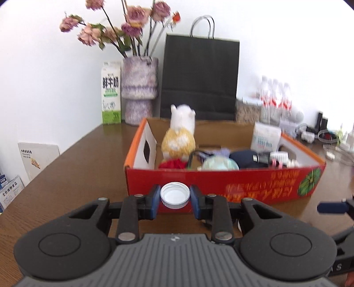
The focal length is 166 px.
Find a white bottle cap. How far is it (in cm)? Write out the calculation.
Location: (175, 195)
Opposite edges: (175, 181), (175, 209)
Size in pixels = 209 − 181 = 28 px
Real size ≈ 2.4 cm
Depth = focal length × real size / size in pixels = 166 × 2.4 / 28 = 14.2 cm
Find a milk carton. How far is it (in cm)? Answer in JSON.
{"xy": [111, 93], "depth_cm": 53.5}
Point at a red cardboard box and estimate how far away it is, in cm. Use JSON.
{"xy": [221, 179], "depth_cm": 18.1}
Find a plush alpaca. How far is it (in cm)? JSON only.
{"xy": [179, 141], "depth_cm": 25.7}
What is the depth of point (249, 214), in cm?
7.6
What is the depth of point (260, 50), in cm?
53.6
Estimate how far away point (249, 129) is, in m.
0.394
